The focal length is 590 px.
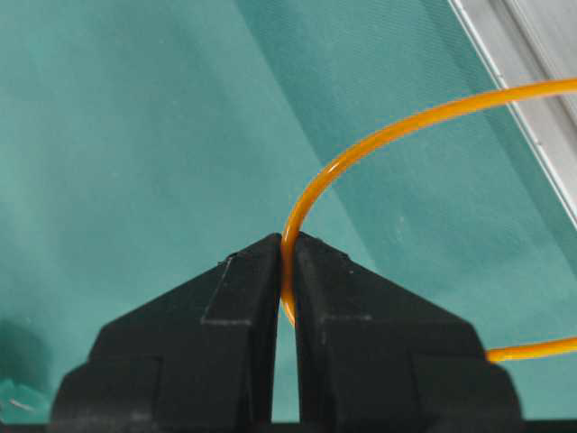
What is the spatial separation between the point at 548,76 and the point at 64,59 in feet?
0.79

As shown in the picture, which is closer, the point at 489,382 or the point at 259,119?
the point at 489,382

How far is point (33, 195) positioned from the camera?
33.8 cm

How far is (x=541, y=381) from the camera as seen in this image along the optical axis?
266mm

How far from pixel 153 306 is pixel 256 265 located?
0.03 m

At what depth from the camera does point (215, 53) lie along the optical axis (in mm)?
290

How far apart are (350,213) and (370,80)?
62mm

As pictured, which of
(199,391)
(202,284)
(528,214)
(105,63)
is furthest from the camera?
(105,63)

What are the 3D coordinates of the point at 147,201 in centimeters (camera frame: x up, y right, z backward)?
(1.3, -7.4, -31.5)

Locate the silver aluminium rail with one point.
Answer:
(532, 77)

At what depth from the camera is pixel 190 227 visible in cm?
30.9

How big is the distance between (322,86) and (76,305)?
0.19 metres

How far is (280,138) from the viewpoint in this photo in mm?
286

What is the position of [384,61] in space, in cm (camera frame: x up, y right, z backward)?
(7.4, 4.5, -26.5)

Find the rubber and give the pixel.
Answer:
(361,149)

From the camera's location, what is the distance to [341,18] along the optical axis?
26.8 cm

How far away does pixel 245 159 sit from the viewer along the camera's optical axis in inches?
11.54

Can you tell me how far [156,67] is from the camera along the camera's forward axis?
0.988 feet

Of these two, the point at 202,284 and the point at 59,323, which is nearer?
the point at 202,284
